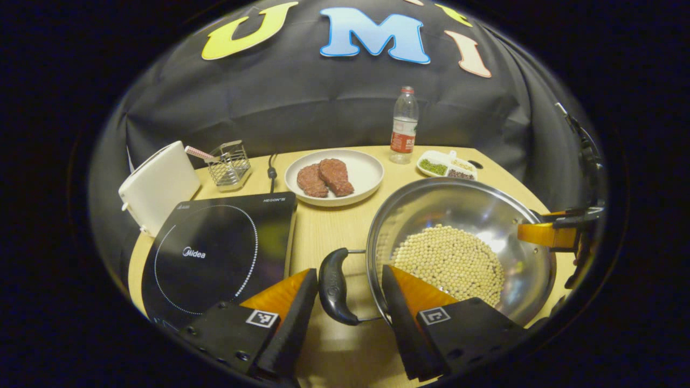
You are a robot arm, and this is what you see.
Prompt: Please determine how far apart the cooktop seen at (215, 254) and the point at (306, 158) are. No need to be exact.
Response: I'd say 13in.

